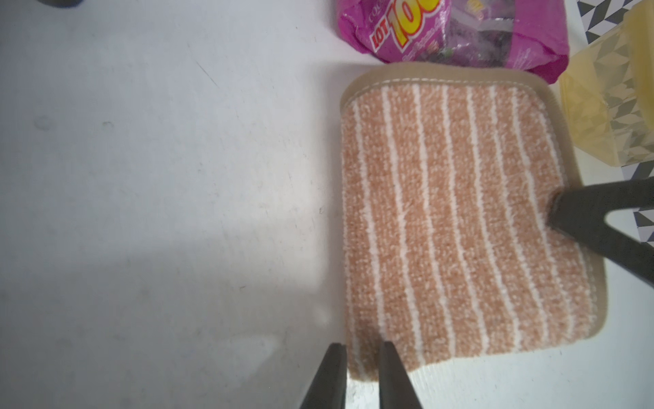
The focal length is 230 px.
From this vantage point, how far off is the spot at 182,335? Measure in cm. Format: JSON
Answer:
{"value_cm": 8.9}
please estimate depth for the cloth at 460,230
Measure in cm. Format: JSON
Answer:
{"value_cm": 10.8}
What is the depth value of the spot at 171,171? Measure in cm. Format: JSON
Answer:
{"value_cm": 9.5}
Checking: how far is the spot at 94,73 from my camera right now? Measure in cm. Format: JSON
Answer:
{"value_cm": 8.8}
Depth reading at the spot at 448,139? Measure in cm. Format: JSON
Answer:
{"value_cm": 11.1}
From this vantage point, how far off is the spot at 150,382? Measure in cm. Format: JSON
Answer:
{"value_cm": 8.3}
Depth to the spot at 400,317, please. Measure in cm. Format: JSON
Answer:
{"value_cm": 9.8}
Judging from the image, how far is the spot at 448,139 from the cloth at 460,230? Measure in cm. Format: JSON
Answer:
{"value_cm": 4.2}
